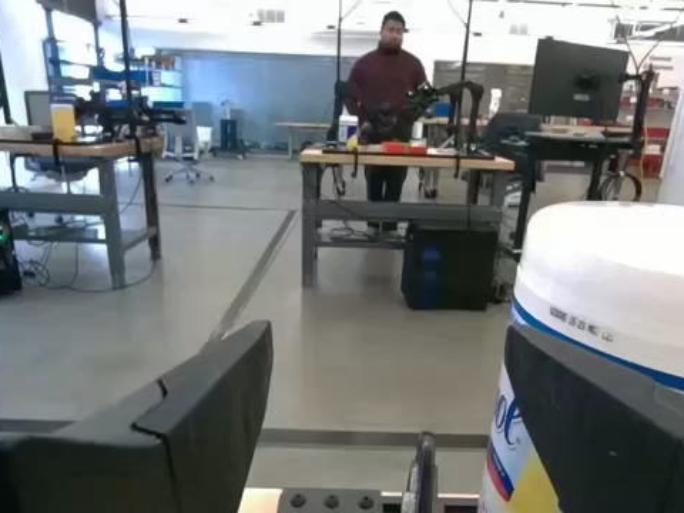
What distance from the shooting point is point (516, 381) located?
0.331ft

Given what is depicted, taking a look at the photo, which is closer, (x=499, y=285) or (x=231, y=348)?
(x=231, y=348)

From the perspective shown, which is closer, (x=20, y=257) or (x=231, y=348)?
(x=231, y=348)

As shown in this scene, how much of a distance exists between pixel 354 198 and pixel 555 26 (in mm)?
3009

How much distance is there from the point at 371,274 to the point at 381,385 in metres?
1.198

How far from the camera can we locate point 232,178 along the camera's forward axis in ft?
17.841

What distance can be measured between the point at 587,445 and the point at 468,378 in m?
1.977

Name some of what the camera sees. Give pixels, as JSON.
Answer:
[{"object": "person", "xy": [385, 87]}]

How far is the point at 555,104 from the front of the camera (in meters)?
2.629

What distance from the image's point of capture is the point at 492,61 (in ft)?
14.653

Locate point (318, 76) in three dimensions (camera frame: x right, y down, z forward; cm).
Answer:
(-26.0, -200.1, 513.6)

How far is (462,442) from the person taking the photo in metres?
1.566

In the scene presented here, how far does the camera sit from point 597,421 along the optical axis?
0.240 ft

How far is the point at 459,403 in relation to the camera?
176.5cm

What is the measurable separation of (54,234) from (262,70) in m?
3.054

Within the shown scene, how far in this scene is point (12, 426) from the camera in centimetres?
163.1

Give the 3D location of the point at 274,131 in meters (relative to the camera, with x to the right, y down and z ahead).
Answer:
(-0.778, -1.434, 5.332)

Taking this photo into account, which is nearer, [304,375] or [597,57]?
[304,375]
